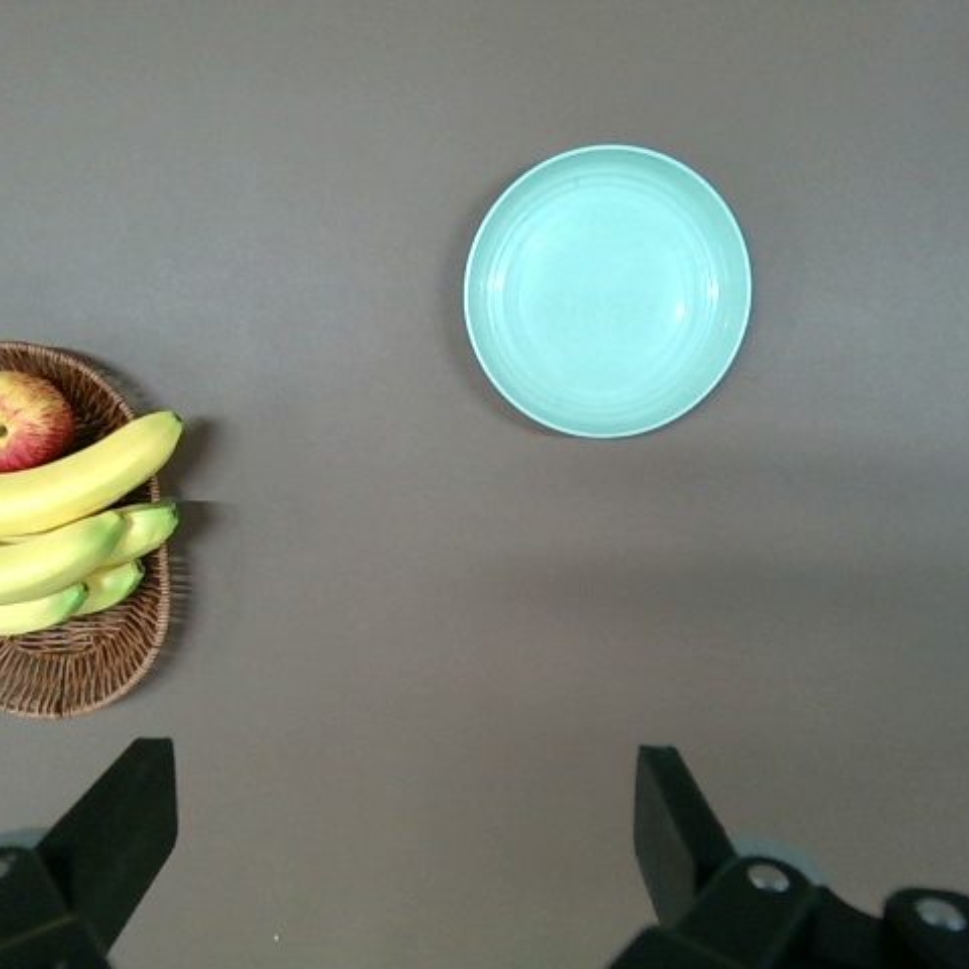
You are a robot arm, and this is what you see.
**How wide must the gripper open to fit around the mint-green plate in centimeters? Digits only.**
20

**Kindly provide the distance between the mint-green plate at (608, 263) and the brown wicker basket at (71, 667). In centimeters, please. Digits only.**
50

**what depth is the mint-green plate at
In centimeters, please. Digits only.**
56

**Tell me the distance from the viewpoint to the brown wicker basket. In centimeters, please. Digits only.**
60

